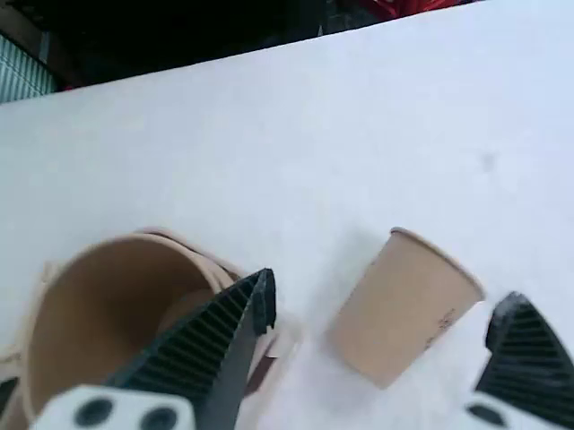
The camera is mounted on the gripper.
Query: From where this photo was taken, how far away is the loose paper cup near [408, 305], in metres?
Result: It's about 0.239m away.
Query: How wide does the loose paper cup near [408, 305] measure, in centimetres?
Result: My estimate is 5.8cm.
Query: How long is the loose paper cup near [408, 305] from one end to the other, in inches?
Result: 3.5in, roughly.
